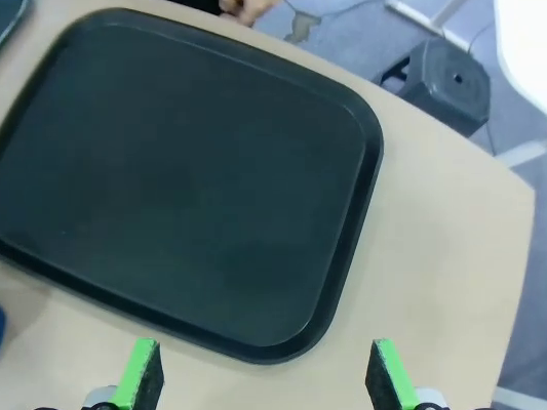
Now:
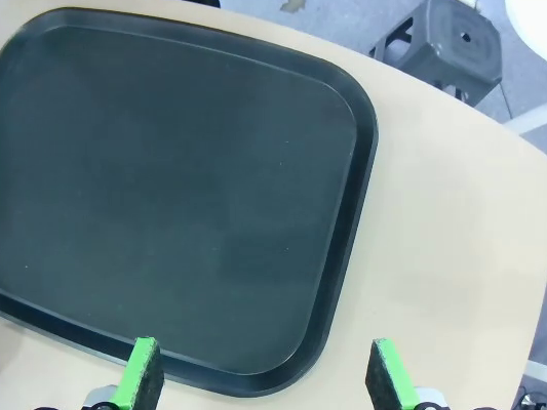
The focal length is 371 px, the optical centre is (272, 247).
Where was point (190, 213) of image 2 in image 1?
[221, 199]
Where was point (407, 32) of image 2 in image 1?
[403, 70]
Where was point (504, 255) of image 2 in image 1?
[482, 262]
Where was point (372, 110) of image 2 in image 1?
[380, 132]
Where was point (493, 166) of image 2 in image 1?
[475, 186]
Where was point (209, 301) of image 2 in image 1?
[232, 277]
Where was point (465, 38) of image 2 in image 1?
[457, 79]
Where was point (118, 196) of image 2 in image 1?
[158, 178]
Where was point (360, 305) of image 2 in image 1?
[359, 293]
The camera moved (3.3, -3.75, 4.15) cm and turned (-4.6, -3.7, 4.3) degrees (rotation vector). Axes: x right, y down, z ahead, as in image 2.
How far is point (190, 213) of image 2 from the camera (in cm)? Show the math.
Same point in image 1: (221, 199)
Lens distortion: small
Corrected for the turn = (221, 199) rotated by (4.6, 3.7, -4.3) degrees = (240, 172)
Shift in x = 240 - 190 = 50 px
Pixels from centre = 240 - 272 = -32 px
Depth = (focal length × move right - pixels from centre × move ahead) / shift = (371 × 3.3 - (-32) × 4.15) / 50 = (1224.3 - (-132.8)) / 50 = 1357.1 / 50 = 27.1 cm
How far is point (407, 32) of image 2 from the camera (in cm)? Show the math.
Same point in image 1: (403, 70)
Lens distortion: too large to triangulate
Estimated depth ≈ 96.3 cm
